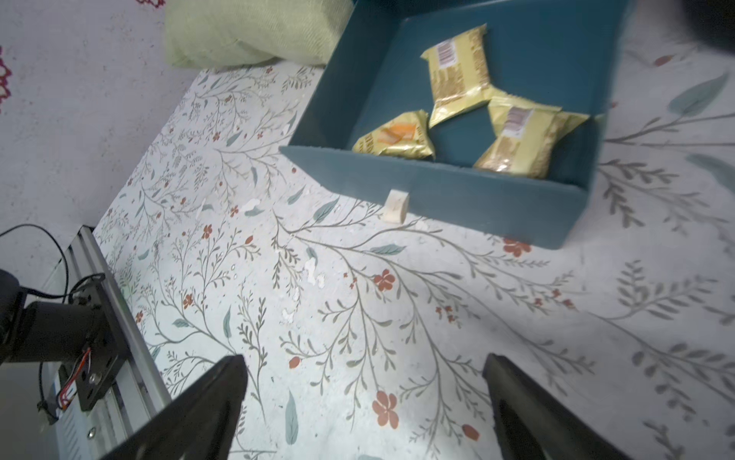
### Checking: how far is the spot at pixel 599,202 from my camera right now, in m? Number only.
0.147

### I want to know how far the spot at pixel 510,334 is from the camera. (Unit: m) Number only.
0.144

### Does the camera see the spot at pixel 549,337 from a shorter distance than the spot at pixel 281,305? Answer yes or no.
Yes

